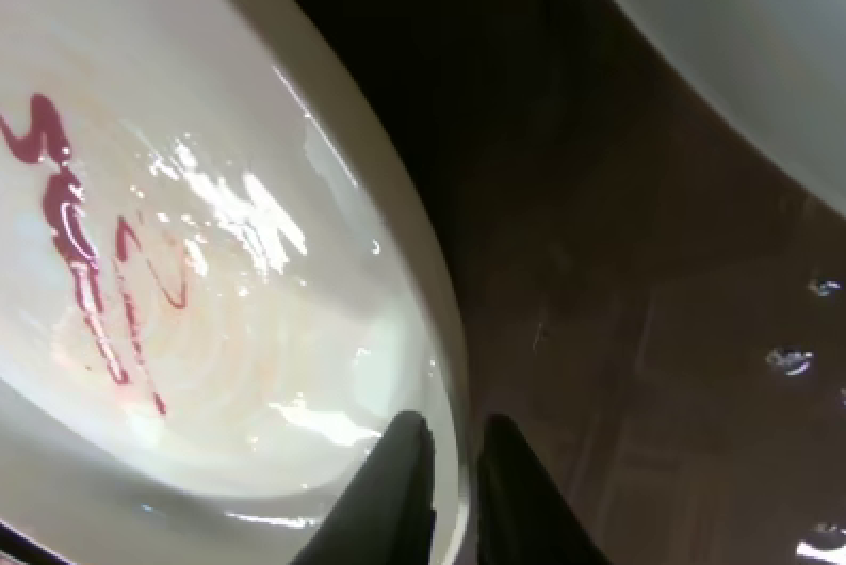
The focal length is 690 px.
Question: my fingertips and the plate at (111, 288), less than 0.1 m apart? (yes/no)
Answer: yes

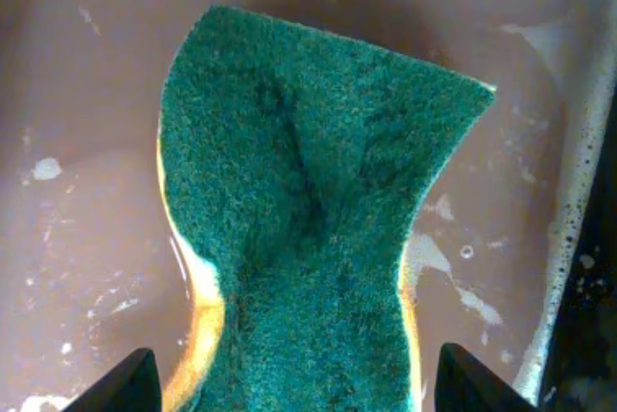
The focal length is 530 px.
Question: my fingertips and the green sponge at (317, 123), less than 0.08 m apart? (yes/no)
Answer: yes

